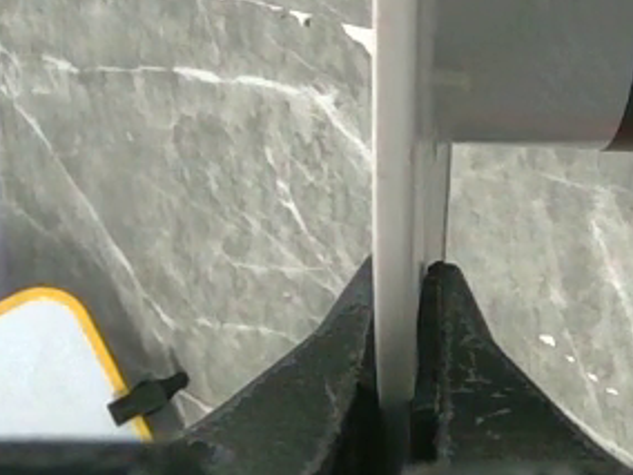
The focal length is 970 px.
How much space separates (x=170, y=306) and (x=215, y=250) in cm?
5.7

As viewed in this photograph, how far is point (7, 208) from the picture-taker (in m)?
0.62

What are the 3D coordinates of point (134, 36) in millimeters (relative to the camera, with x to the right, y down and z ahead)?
(-87, -98, 480)

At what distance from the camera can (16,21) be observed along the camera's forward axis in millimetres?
548

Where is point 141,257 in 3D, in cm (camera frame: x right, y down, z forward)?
(-9.1, 1.0, 53.4)

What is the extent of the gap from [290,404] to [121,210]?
1.490ft

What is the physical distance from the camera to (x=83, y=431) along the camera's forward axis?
534 mm

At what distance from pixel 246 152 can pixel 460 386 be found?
36.4 centimetres

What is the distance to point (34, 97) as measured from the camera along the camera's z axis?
1.836ft

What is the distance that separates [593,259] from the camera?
1.108 feet

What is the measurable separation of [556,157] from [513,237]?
39mm

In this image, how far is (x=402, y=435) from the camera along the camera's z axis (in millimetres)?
83

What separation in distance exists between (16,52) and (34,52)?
1.7 centimetres

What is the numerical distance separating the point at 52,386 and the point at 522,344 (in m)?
0.27

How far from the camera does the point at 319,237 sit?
434mm

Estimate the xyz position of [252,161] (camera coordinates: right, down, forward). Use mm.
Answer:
(-27, -35, 450)

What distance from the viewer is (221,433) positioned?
0.09 m

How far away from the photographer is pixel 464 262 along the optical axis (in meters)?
0.38
